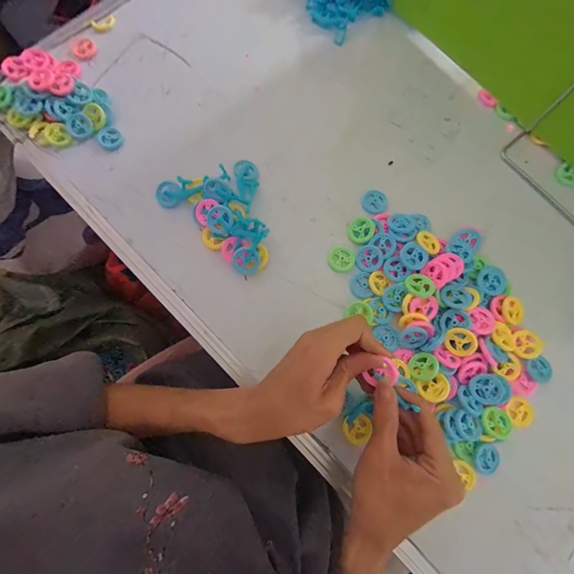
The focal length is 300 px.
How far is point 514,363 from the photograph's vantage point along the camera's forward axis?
12.42 inches

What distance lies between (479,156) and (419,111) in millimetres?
96

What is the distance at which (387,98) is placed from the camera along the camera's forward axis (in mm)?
393

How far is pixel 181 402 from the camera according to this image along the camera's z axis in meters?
0.275

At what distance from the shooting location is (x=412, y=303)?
318 mm

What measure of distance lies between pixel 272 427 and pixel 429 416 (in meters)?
0.122

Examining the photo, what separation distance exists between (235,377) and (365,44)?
18.05 inches

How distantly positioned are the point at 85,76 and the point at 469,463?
0.624 m

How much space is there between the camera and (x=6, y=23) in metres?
0.675

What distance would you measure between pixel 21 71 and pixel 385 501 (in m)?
0.611

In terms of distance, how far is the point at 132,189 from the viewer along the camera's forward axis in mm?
363

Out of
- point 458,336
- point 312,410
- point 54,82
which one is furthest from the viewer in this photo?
point 54,82

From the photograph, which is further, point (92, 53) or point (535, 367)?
point (92, 53)

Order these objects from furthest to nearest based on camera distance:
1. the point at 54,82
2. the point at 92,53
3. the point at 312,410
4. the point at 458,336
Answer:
the point at 92,53, the point at 54,82, the point at 458,336, the point at 312,410

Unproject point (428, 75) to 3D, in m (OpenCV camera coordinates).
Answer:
(0.187, -0.279, 0.400)

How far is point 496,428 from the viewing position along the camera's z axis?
299 millimetres

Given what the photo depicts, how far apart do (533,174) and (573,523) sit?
1.248ft

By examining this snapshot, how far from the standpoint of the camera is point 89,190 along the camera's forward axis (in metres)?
0.360

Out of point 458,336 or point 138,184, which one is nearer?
point 458,336

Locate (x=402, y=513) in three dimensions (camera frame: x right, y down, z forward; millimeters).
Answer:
(85, 167, 223)

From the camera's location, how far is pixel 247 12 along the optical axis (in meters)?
0.414

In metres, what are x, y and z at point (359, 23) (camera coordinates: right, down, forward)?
(0.099, -0.358, 0.412)

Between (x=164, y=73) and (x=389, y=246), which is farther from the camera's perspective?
(x=164, y=73)
